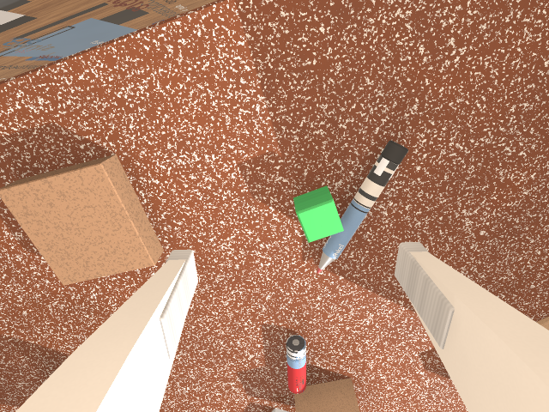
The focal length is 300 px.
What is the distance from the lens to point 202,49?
0.202 metres

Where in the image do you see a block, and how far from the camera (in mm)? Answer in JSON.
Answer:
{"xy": [317, 214], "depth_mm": 225}

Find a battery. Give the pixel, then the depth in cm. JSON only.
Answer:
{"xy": [296, 364], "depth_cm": 31.2}

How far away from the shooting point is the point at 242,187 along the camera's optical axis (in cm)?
24.7

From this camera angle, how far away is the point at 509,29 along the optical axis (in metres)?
0.199

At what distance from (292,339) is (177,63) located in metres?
0.281

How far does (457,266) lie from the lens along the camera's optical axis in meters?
0.285

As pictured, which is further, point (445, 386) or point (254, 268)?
point (445, 386)

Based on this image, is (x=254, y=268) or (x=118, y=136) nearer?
(x=118, y=136)

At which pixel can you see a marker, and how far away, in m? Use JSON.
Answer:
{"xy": [364, 201], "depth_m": 0.236}

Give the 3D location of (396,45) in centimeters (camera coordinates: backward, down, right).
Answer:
(-20.3, -11.0, 8.4)

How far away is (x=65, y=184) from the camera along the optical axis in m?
0.218

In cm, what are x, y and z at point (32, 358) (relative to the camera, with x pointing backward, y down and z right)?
(-33.4, 17.2, -27.3)

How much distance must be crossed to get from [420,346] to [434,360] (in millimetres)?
33

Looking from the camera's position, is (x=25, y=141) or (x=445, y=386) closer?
(x=25, y=141)

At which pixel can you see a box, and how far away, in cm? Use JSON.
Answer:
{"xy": [84, 220], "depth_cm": 23.1}

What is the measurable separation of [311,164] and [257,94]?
2.66 inches

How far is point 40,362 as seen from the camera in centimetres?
33.7

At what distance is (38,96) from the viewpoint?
0.214m

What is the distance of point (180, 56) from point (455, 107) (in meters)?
0.203

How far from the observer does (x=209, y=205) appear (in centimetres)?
25.4
